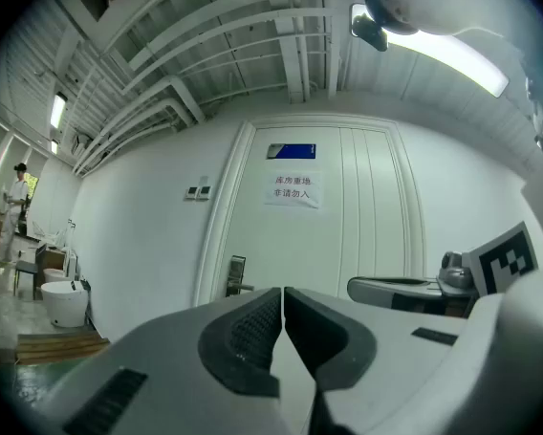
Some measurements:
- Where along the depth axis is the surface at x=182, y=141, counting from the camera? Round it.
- Roughly 115 cm
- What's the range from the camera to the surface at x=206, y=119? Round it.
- Roughly 117 cm
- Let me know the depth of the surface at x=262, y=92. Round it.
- Roughly 113 cm
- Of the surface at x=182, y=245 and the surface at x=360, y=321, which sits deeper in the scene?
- The surface at x=182, y=245
